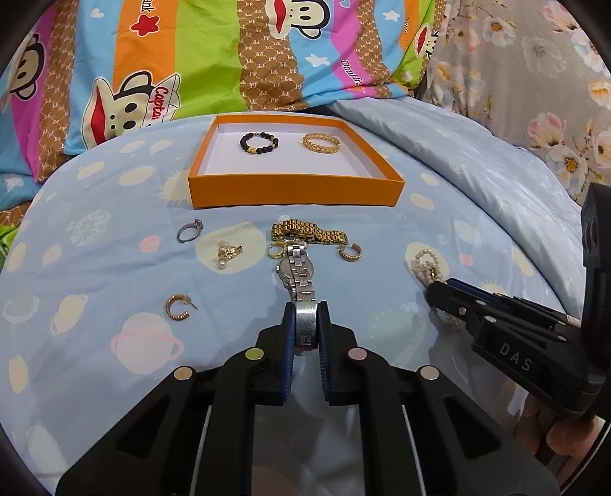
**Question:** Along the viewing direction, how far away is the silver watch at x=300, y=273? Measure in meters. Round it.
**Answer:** About 0.15 meters

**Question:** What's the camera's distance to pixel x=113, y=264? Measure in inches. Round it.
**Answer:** About 5 inches

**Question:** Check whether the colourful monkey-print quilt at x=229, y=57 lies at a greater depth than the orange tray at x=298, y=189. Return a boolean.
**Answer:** True

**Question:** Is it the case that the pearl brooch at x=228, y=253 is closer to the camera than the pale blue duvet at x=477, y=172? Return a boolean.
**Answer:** True

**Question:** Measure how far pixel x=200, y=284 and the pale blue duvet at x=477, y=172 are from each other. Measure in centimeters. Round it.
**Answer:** About 44 centimeters

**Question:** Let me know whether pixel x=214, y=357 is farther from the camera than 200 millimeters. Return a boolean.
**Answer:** False

